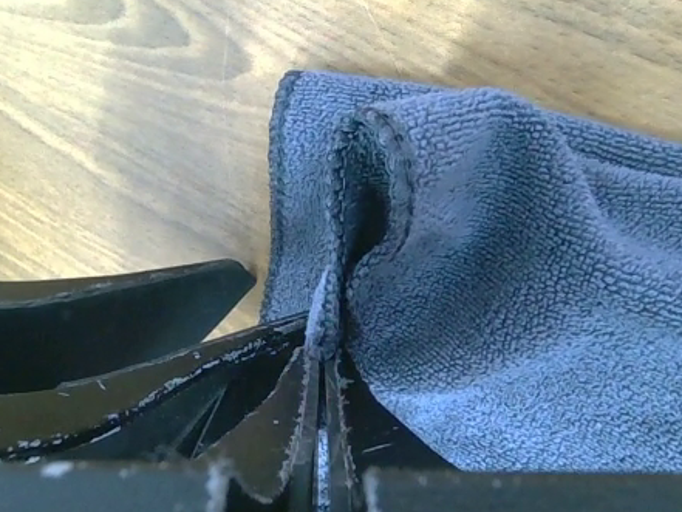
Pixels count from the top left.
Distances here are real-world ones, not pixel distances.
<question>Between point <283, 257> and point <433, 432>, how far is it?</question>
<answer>approximately 7.1 cm</answer>
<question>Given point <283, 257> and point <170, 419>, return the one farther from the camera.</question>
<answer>point <283, 257></answer>
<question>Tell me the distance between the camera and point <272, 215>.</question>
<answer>approximately 19.0 cm</answer>
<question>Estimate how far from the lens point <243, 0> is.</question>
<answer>approximately 17.7 cm</answer>
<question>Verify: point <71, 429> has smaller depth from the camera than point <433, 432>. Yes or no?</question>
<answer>yes</answer>
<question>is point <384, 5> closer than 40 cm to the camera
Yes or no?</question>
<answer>yes</answer>
